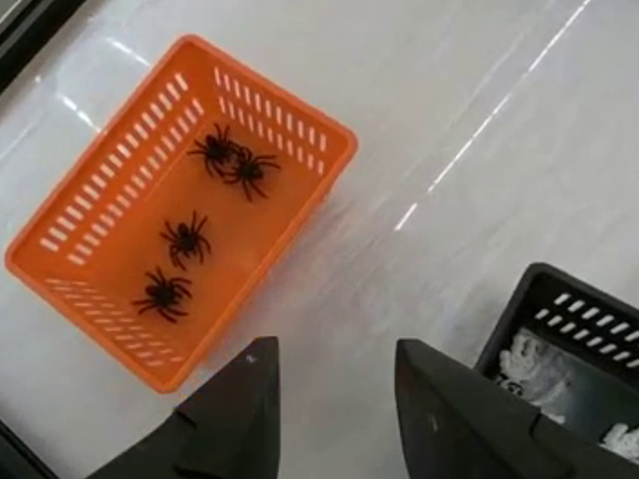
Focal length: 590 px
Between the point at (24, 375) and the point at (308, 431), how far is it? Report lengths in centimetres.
About 16.6 cm apart.
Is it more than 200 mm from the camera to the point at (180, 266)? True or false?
True.
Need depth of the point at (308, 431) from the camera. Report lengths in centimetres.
It's roughly 30.4 cm from the lens.
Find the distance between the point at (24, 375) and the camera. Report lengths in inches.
I'd say 12.7 in.
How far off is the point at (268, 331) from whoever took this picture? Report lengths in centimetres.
Close to 31.9 cm.
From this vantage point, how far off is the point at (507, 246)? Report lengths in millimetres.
322 mm, roughly.
